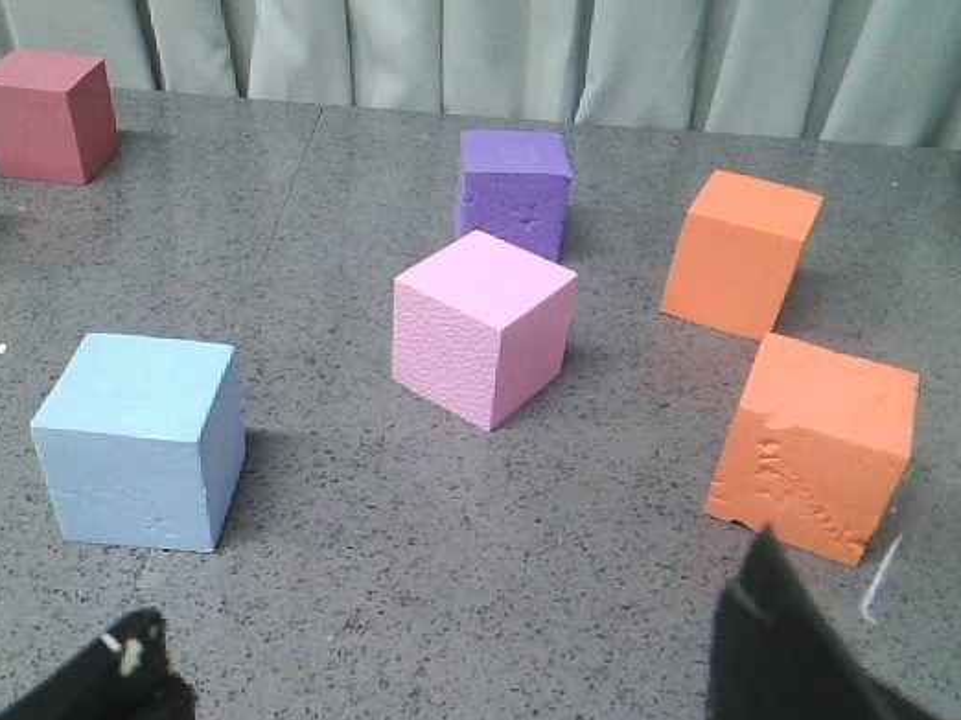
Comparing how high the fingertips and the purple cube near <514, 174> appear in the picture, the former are lower.
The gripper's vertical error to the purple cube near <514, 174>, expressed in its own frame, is 23 mm up.
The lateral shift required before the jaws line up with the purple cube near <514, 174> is 43 mm to the right.
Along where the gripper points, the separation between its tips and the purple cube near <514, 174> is 415 mm.
